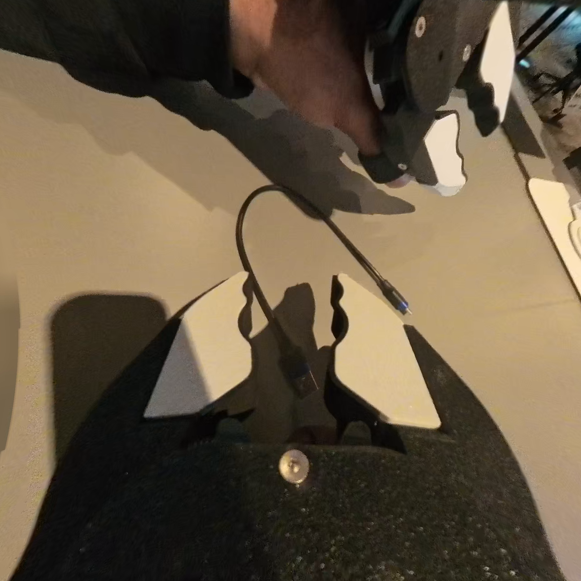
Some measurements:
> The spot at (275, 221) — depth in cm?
About 17.8 centimeters from the camera.
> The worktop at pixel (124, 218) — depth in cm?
About 14.0 centimeters from the camera.
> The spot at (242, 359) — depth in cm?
About 7.5 centimeters from the camera.
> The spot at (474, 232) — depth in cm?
About 27.0 centimeters from the camera.
